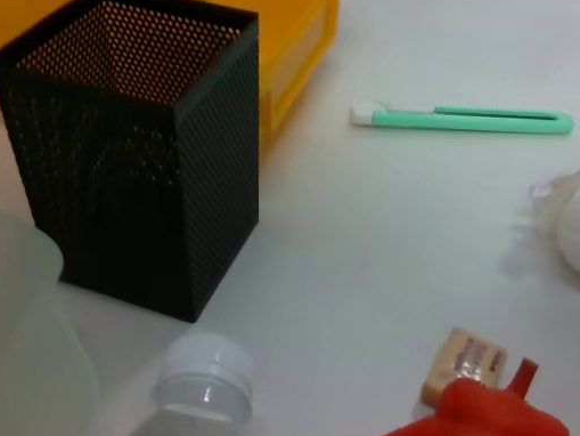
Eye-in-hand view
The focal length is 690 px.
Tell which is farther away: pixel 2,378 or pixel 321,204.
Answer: pixel 321,204
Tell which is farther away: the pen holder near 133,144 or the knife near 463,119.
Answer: knife
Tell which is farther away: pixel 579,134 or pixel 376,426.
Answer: pixel 579,134
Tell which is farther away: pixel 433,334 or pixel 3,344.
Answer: pixel 433,334
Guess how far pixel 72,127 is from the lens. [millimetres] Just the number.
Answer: 240
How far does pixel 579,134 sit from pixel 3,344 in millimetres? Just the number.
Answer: 323
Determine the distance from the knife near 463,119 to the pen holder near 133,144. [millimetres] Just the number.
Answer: 224
